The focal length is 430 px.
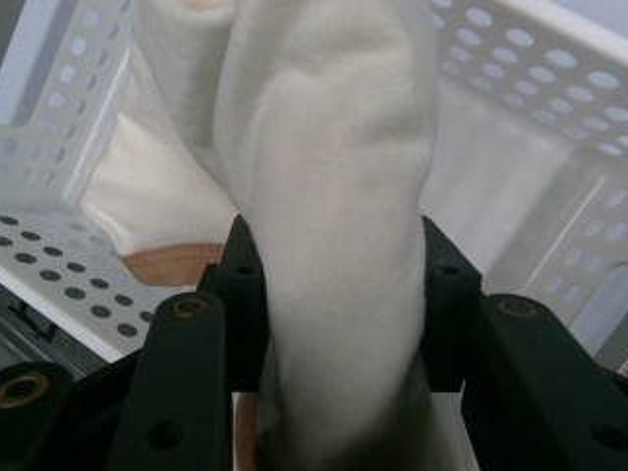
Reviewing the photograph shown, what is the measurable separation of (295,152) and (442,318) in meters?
0.042

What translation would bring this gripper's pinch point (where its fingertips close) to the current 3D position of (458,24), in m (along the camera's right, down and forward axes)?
(0.043, -0.074, 0.034)

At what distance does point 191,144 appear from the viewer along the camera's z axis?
12.5cm

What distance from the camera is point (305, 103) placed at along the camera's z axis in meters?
0.078

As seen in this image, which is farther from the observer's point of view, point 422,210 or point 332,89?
point 422,210

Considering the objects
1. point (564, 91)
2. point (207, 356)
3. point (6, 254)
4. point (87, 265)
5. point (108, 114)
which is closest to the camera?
point (207, 356)

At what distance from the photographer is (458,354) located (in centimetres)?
8.2

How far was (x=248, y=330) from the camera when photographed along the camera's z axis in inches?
3.26

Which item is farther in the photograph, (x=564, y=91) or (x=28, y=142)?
(x=28, y=142)

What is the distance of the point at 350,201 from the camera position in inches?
2.92

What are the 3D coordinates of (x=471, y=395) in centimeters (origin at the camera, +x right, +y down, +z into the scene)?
(2.8, 2.9, 7.7)

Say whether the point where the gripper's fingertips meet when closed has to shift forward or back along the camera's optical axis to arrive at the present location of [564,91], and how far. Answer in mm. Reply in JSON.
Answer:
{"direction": "forward", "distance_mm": 38}

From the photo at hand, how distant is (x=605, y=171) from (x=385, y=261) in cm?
15.9

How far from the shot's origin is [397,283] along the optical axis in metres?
0.076

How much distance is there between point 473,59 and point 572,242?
89mm

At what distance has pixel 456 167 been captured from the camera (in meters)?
0.199

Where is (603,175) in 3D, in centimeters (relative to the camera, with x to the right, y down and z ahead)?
(12.4, -2.6, 18.6)

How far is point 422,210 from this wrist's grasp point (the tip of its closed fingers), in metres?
0.104

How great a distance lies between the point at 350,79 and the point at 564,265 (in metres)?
0.154

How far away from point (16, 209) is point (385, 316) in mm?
213

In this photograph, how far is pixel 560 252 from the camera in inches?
7.54

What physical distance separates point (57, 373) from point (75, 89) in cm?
19.4

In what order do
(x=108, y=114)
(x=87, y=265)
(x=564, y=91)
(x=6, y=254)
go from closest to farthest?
1. (x=564, y=91)
2. (x=6, y=254)
3. (x=87, y=265)
4. (x=108, y=114)

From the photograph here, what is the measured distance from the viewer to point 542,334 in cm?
6.8

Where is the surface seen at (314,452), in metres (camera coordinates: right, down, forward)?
(0.000, 0.039, 0.076)

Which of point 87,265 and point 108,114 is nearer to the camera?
point 87,265

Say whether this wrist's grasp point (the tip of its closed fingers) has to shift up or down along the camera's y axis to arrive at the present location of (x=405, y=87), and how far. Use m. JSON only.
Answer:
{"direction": "up", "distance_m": 0.028}
